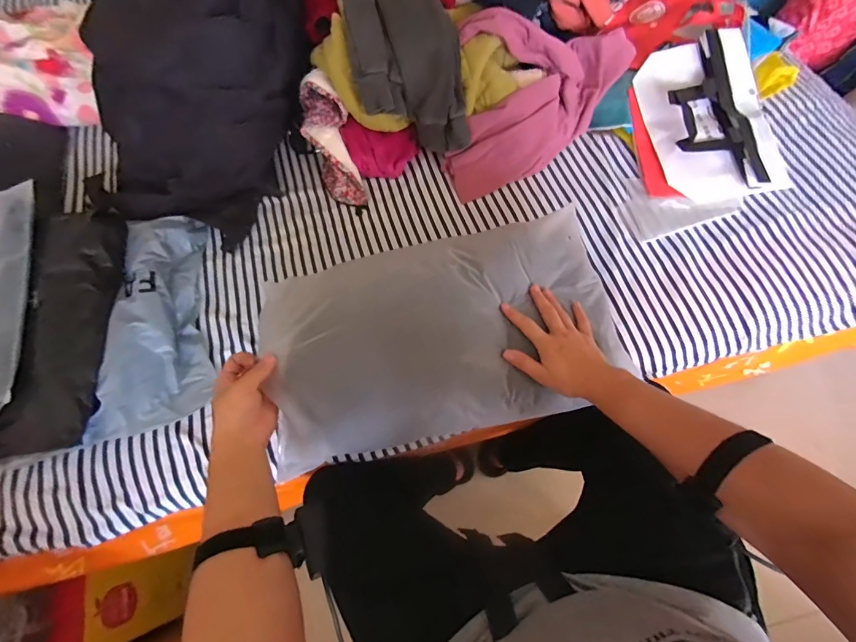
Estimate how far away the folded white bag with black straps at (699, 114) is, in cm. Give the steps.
Opposite edges: (676, 45), (726, 200)
Real span ≈ 32.3 cm
Span in pixels = √((726 − 676)² + (200 − 45)²) = 163 px
Focal length ≈ 400 px
Depth = focal length × real span / span in pixels = 400 × 32.3 / 163 = 79.3 cm
